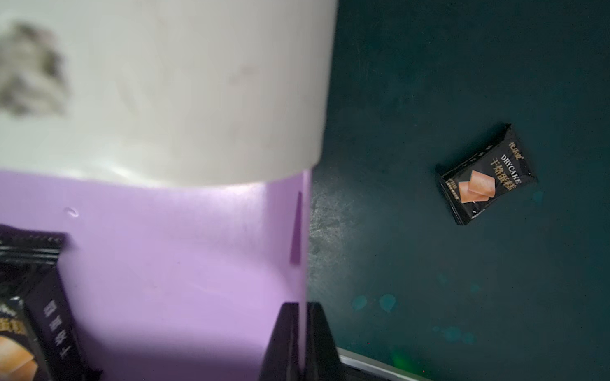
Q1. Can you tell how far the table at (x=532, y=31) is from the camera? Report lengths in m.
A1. That's 0.235 m.

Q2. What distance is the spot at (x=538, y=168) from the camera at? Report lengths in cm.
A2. Close to 26.6 cm.

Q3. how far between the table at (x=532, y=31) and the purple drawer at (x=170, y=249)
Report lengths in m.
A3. 0.313 m or so.

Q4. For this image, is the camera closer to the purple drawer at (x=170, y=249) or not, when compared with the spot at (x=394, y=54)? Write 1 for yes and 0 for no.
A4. 1

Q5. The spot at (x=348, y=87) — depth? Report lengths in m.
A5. Looks like 0.246 m.

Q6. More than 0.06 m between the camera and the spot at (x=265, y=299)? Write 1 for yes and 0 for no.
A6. 1

